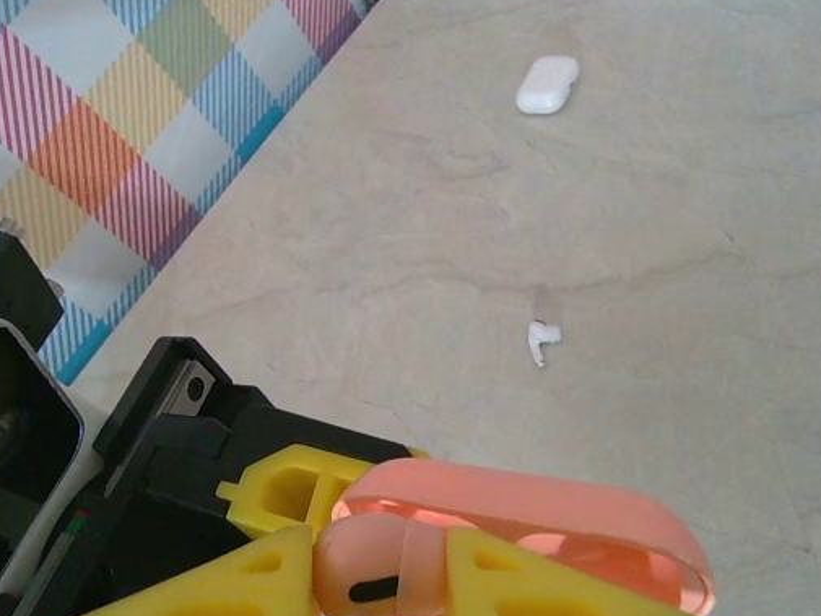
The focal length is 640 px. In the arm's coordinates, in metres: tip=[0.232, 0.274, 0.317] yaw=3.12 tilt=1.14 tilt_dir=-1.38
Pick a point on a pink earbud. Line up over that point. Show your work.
Pink earbud: at (376, 561)
Spot straight below the gripper: (379, 564)
Offset right in the image ≈ 0.003 m
Offset up in the image ≈ -0.002 m
Image right, in the arm's axes = (cos(yaw), sin(yaw)) = (cos(3.12), sin(3.12)) = (-1.000, 0.022)
Image up, in the arm's axes = (-sin(yaw), cos(yaw)) = (-0.022, -1.000)
Move = offset right × image right + offset up × image up = 0.003 × (-1.000, 0.022) + (-0.002) × (-0.022, -1.000) = (-0.003, 0.002) m
New position = tip + move = (0.232, 0.274) + (-0.003, 0.002) = (0.229, 0.276) m
Length of the move = √((-0.003)² + 0.002²) = 0.004 m
Lined up before the move (within 0.02 m)? 0.004 < 0.02, so yes
